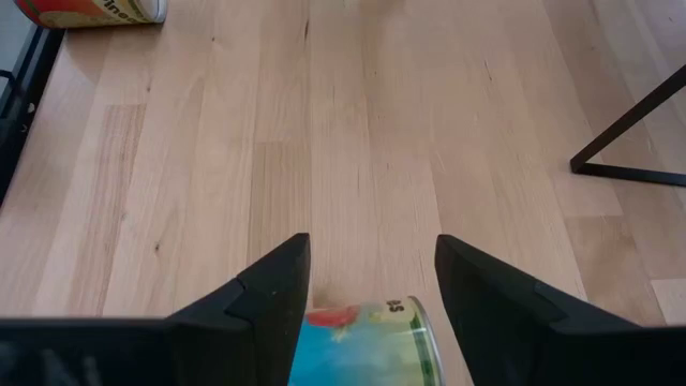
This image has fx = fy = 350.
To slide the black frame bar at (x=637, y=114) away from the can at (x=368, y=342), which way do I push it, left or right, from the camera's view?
Right
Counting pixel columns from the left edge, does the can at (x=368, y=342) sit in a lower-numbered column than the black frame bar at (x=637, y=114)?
Yes
